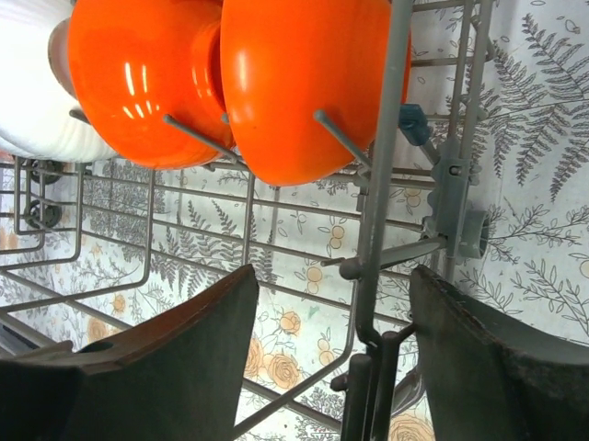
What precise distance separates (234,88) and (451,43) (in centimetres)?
15.3

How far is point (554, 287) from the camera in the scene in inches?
7.80

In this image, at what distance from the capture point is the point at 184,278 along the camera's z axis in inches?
14.58

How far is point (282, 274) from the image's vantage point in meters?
0.30

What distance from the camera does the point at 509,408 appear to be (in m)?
0.06

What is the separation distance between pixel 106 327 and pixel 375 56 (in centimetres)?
41.4

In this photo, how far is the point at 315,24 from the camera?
0.458ft

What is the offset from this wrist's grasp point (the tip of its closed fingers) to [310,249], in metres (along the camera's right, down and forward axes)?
(-0.002, 0.001, 0.142)

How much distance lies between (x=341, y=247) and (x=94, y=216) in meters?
0.31

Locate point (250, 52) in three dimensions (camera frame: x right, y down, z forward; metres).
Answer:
(-0.015, -0.058, 0.141)

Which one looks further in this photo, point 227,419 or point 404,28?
point 227,419

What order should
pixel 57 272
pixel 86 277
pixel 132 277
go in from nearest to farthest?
pixel 132 277, pixel 86 277, pixel 57 272

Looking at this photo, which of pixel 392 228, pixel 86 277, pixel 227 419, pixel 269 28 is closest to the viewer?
pixel 227 419

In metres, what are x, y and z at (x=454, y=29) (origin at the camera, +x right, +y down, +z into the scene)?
(0.095, -0.113, 0.227)

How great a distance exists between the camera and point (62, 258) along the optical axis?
0.50 metres

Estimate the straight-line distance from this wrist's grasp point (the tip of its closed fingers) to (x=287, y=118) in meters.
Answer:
0.06

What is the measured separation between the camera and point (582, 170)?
190 millimetres

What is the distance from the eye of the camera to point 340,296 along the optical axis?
27.6 cm

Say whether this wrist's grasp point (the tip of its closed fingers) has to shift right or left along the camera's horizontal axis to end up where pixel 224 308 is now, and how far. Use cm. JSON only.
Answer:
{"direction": "left", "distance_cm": 3.3}

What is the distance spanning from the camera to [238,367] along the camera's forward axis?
125 mm

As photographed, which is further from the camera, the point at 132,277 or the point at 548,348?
the point at 132,277

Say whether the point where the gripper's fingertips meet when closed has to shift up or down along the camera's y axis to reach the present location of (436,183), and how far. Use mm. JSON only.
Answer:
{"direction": "up", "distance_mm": 35}

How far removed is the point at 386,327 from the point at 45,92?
0.809ft

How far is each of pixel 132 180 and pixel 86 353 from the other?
366 millimetres

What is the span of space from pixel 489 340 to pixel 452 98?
0.621 ft

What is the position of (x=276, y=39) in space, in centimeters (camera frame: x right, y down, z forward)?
(-0.6, -6.3, 14.0)
